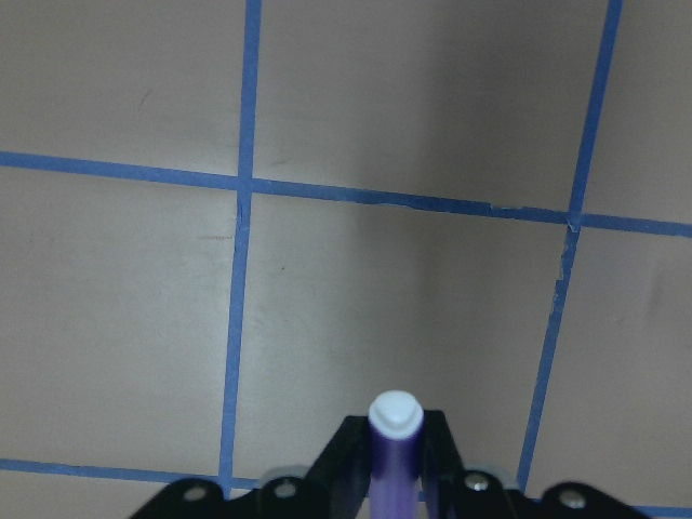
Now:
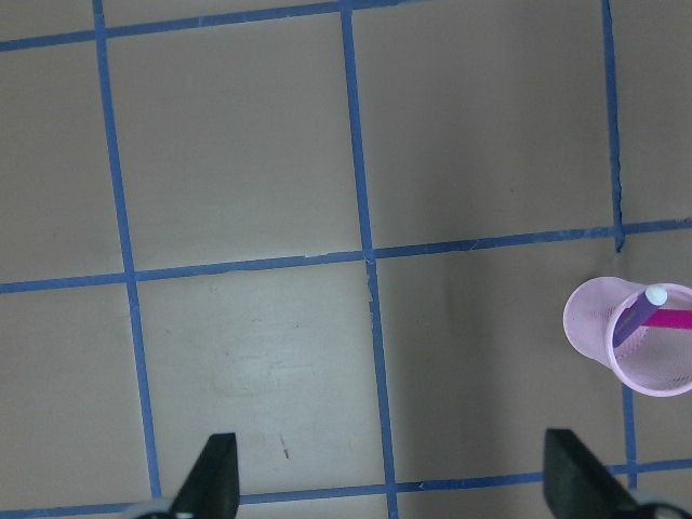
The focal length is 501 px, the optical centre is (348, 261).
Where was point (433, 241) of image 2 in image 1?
[658, 218]
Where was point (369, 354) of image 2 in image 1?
[537, 343]
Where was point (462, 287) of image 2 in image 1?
[675, 283]
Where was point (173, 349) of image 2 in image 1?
[285, 293]
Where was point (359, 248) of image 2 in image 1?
[564, 208]
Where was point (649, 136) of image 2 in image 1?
out of view
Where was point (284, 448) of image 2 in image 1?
hidden
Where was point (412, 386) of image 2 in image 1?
[577, 391]
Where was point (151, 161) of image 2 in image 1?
[309, 22]
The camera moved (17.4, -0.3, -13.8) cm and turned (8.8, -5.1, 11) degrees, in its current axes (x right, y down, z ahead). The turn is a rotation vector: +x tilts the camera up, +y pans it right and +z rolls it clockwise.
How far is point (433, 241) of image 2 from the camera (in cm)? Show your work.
Match in image 1: (658, 218)
Lens distortion: small
Without the rotation = (658, 218) rotated by (-8.8, 5.1, -11) degrees = (712, 229)
Shift in x = 712 - 433 = 279 px
Pixels from centre = 712 - 348 = 364 px
Depth = (focal length * move right - pixels from centre * move ahead) / shift = (501 * 17.4 - 364 * (-13.8)) / 279 = (8717.4 - (-5023.2)) / 279 = 13740.6 / 279 = 49.2 cm
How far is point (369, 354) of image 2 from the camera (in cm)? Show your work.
Match in image 1: (537, 343)
Lens distortion: small
Without the rotation = (537, 343) rotated by (-8.8, 5.1, -11) degrees = (618, 384)
Shift in x = 618 - 369 = 249 px
Pixels from centre = 618 - 348 = 270 px
Depth = (focal length * move right - pixels from centre * move ahead) / shift = (501 * 17.4 - 270 * (-13.8)) / 249 = (8717.4 - (-3726)) / 249 = 12443.4 / 249 = 50.0 cm
